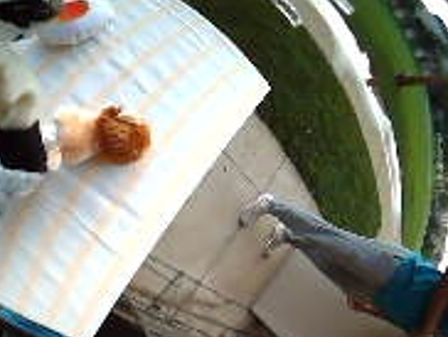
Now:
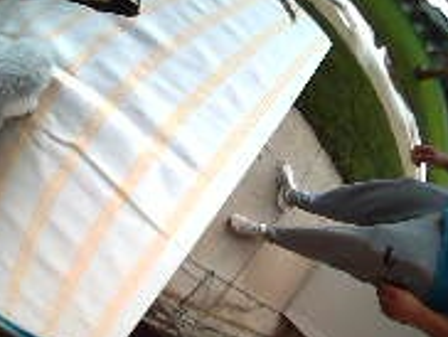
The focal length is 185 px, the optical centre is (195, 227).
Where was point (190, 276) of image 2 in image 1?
[161, 276]
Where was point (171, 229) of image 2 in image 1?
[126, 254]
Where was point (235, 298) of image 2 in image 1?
[204, 296]
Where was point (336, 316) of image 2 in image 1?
[298, 311]
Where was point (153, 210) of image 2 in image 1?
[114, 244]
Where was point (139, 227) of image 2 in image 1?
[106, 254]
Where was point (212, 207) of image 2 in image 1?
[151, 240]
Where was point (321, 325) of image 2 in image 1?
[285, 320]
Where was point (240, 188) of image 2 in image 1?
[201, 194]
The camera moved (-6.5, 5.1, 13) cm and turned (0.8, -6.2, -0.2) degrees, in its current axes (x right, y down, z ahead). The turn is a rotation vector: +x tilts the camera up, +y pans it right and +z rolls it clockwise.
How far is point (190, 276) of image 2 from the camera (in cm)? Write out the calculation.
Same point in image 1: (161, 276)
Lens distortion: small
With the camera's turn undone = (161, 276) rotated by (-0.8, 6.2, 0.2) degrees = (181, 278)
Parallax in x = 181 − 190 = -9 px, too small to triangulate
Estimated depth ≈ 109.4 cm
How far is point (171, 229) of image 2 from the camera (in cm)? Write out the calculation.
Same point in image 1: (126, 254)
Lens distortion: small
With the camera's turn undone = (126, 254) rotated by (-0.8, 6.2, 0.2) degrees = (148, 256)
Parallax in y = 256 − 229 = 27 px
Pixels from centre = 256 − 227 = 29 px
Depth = (focal length × move down − pixels from centre × move ahead) / parallax = (185 × 5.1 − 29 × 13) / 27 = (943.5 − 377) / 27 = 566.5 / 27 = 21.0 cm
